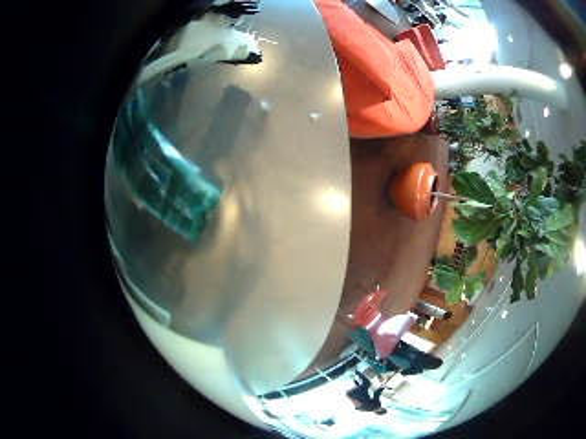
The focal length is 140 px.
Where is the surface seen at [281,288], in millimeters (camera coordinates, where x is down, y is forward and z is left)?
(83, 97, 62)

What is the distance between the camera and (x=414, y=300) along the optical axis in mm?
4523

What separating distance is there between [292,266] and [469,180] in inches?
29.25

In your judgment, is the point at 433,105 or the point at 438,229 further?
the point at 438,229

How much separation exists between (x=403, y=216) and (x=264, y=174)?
7.186 ft

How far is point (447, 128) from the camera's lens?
6.287 feet

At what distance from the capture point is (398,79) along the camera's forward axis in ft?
2.703

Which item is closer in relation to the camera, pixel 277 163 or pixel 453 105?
pixel 277 163

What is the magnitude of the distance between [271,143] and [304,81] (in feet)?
0.190

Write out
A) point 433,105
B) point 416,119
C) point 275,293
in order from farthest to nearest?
point 433,105 → point 416,119 → point 275,293

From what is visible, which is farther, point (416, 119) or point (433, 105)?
point (433, 105)

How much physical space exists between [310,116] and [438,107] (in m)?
3.436

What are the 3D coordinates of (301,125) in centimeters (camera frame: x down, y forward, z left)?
(-5.1, 9.3, 3.8)

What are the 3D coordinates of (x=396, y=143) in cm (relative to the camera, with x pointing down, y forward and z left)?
(-62.7, 162.6, -55.9)

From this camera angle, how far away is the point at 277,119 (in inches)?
3.16

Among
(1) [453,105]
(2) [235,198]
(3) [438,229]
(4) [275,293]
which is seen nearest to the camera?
(2) [235,198]

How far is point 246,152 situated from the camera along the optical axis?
0.071m

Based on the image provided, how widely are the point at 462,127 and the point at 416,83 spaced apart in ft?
4.256

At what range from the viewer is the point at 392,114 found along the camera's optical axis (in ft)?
2.668

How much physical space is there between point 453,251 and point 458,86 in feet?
17.494

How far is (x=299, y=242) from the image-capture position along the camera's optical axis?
10.6 centimetres

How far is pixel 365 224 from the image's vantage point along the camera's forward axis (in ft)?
4.633

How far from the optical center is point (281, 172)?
0.089m
